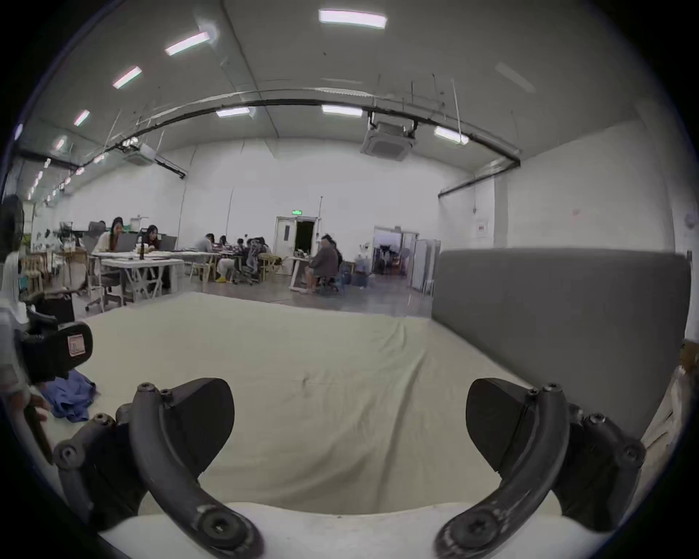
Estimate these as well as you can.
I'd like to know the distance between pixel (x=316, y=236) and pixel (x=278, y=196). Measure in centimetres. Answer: Around 206.5 centimetres.
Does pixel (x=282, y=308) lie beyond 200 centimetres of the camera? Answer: No.
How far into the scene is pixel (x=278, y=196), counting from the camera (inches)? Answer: Around 268.5 inches.
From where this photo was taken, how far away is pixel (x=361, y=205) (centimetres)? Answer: Around 713.4 centimetres.
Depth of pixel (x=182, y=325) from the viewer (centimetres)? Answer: Around 75.7 centimetres.
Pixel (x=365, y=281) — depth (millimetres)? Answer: Around 6414 millimetres.
